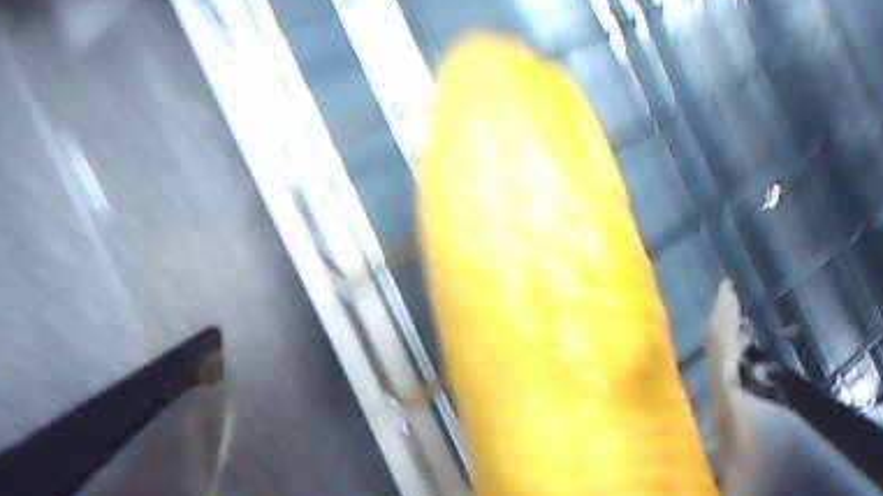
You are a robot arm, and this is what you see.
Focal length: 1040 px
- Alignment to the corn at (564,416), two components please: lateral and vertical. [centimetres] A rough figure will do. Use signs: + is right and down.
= +1, +0
